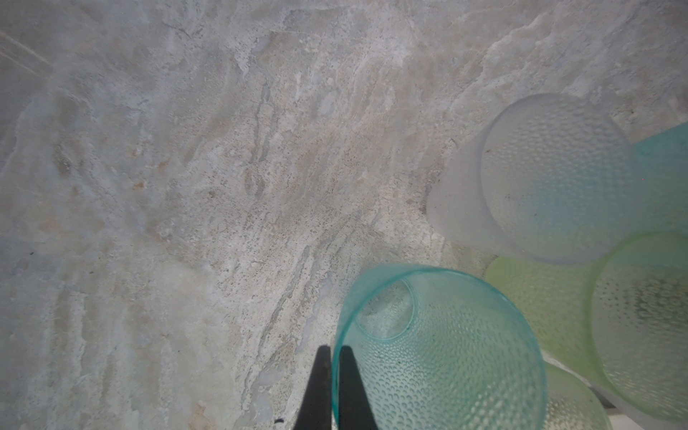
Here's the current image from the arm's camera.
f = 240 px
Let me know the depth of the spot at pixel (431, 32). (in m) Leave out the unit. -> 0.23
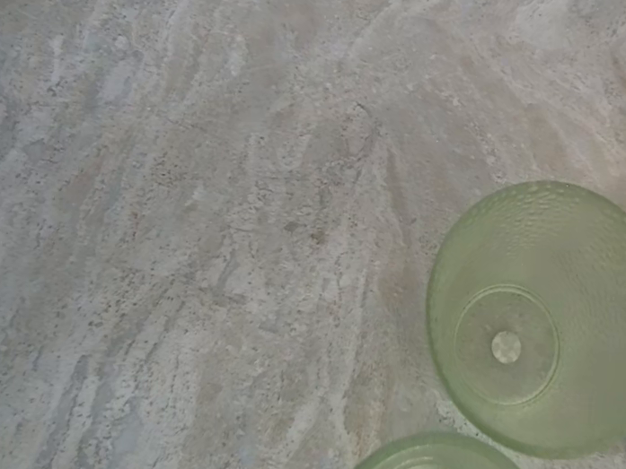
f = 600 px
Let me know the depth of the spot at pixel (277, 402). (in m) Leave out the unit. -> 0.28
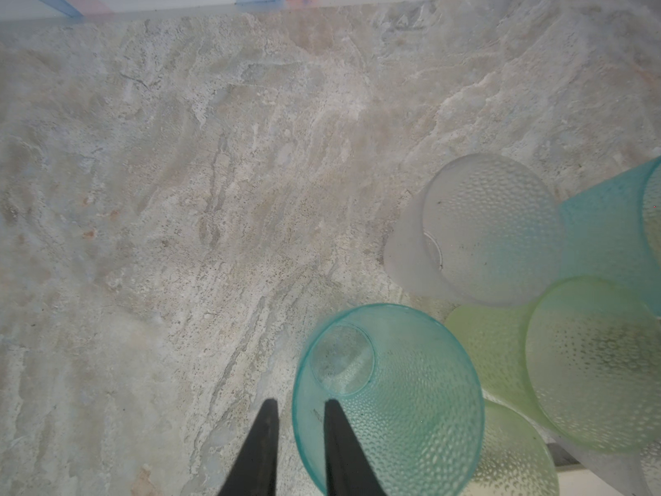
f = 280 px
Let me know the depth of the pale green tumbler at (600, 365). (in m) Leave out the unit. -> 0.15
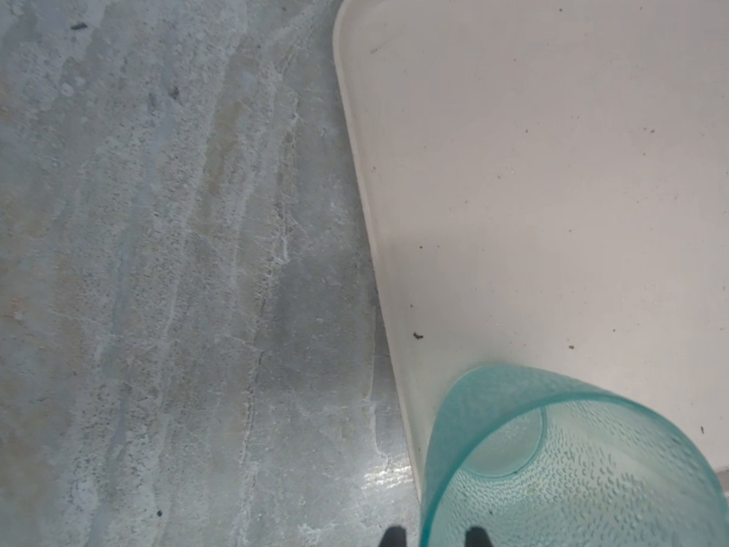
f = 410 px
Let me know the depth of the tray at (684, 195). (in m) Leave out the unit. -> 0.19
